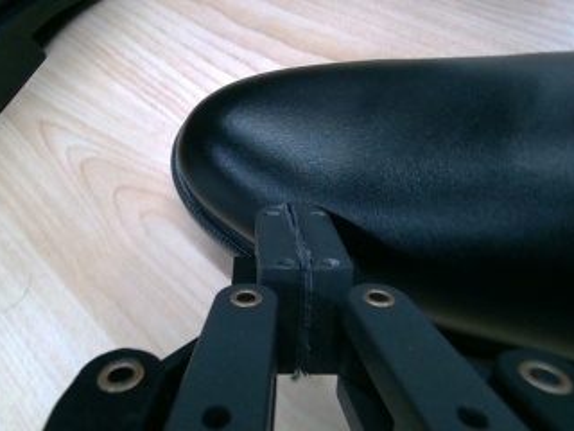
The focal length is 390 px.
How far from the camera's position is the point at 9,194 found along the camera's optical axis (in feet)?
0.636

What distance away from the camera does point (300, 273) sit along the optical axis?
0.262ft

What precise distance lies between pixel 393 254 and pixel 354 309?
0.031 metres

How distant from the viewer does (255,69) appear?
0.195 m

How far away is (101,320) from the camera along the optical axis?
0.515 ft

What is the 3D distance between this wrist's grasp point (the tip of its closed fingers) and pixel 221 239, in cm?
4.5

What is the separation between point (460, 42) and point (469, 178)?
0.377 ft

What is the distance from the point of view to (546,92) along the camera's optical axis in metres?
0.095

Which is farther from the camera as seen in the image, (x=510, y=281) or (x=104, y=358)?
(x=510, y=281)

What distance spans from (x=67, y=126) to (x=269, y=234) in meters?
0.171

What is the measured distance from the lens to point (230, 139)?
5.07 inches

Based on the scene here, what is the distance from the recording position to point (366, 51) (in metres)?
0.186

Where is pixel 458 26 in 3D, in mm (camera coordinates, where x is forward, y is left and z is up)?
(182, -77, 86)

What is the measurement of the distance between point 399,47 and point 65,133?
17.7 cm

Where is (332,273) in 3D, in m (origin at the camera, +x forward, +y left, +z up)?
(0.080, -0.009, -0.012)

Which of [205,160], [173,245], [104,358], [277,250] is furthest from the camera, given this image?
[173,245]

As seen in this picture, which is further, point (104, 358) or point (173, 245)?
point (173, 245)

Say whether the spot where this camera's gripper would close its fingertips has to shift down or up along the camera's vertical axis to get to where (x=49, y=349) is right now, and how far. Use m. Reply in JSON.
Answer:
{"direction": "down", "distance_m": 0.048}

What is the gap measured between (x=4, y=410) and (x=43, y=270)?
0.193ft

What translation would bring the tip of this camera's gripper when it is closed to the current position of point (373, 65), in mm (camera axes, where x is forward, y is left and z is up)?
(21, -29, 59)

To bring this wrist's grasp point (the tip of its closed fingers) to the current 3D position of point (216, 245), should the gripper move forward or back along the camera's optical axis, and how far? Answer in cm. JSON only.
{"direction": "forward", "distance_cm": 4.8}

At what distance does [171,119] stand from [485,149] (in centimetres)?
14.8

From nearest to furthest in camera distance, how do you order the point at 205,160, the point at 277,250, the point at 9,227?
the point at 277,250 → the point at 205,160 → the point at 9,227

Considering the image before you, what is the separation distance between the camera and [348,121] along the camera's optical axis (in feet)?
0.364

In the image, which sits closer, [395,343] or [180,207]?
[395,343]

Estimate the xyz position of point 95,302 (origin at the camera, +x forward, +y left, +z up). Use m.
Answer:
(0.160, 0.082, -0.037)

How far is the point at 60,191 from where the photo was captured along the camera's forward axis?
188mm
